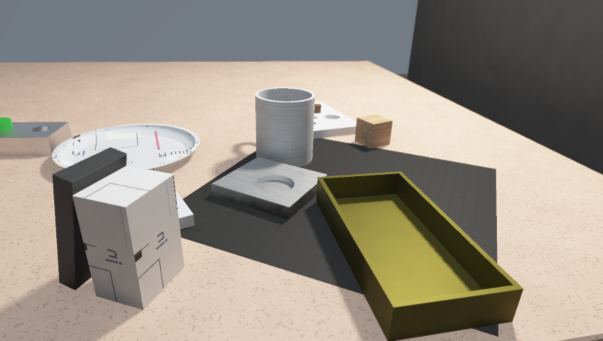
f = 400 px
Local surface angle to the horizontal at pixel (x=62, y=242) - 90°
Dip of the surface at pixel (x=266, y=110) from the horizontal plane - 90°
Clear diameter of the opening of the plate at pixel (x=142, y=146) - 14.6 cm
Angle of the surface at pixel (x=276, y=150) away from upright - 0°
